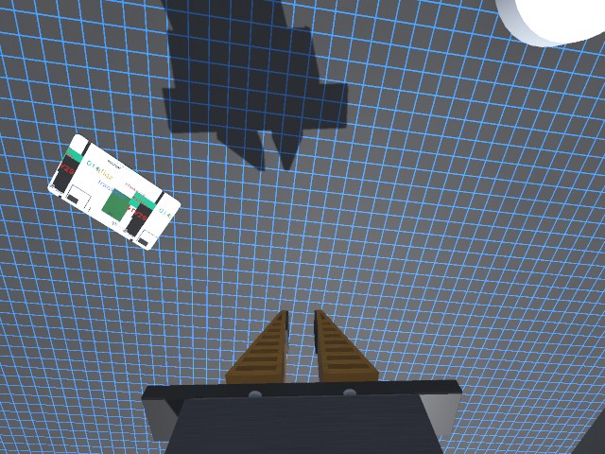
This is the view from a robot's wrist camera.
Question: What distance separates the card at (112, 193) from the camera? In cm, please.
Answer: 23.5

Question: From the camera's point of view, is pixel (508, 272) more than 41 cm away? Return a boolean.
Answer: False

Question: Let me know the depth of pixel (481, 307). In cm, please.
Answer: 29.2

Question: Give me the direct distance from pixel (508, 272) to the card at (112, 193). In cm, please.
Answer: 34.5

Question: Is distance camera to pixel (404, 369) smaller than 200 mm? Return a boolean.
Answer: False

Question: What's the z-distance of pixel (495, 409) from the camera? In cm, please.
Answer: 34.9

